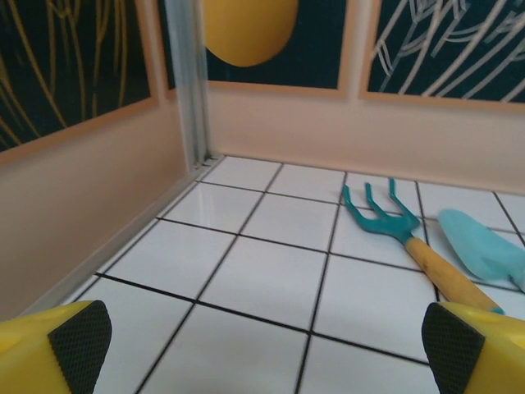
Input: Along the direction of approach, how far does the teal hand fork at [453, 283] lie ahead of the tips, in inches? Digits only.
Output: 5.7
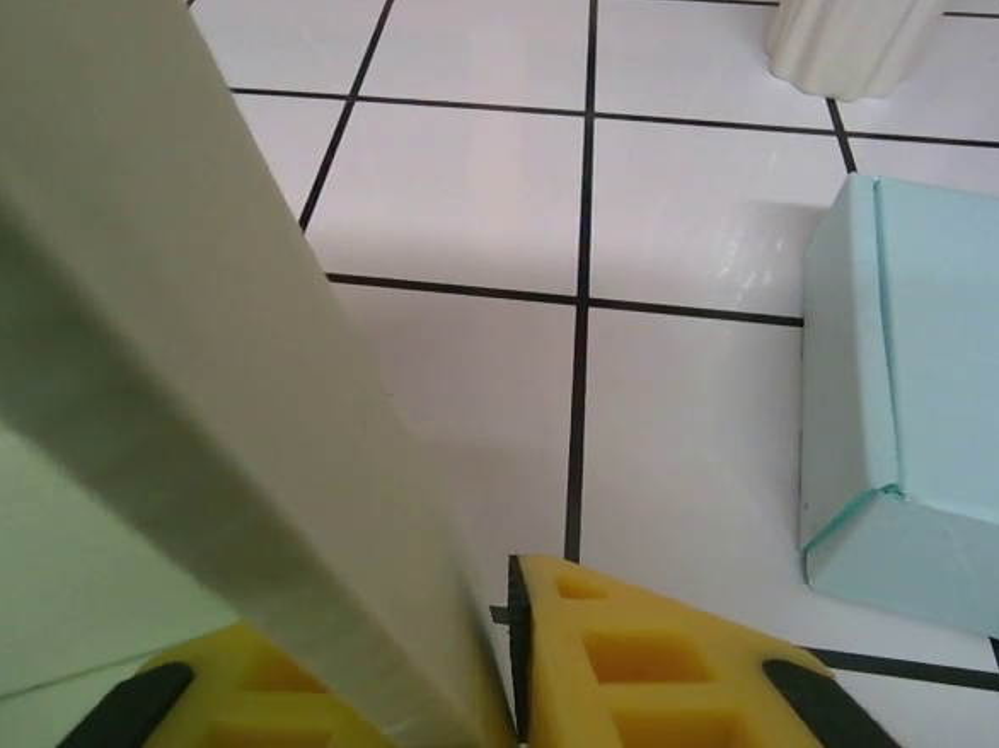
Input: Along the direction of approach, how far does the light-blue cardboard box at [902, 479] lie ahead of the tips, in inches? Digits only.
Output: 1.7
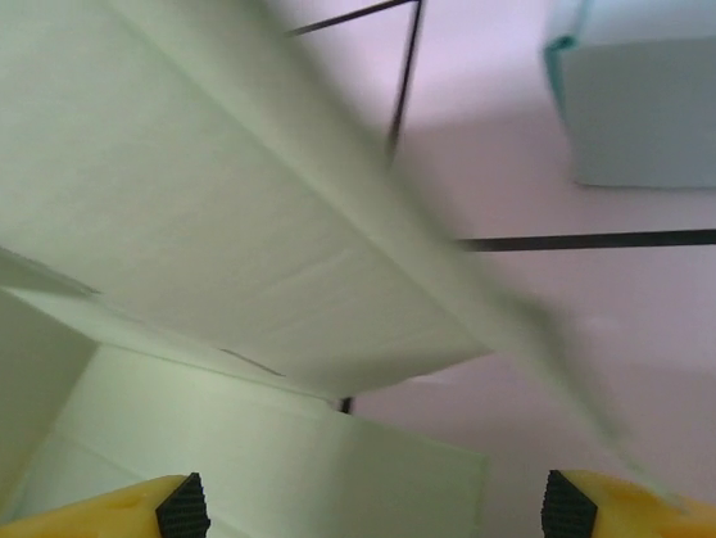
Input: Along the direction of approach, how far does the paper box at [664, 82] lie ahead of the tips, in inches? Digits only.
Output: 1.5
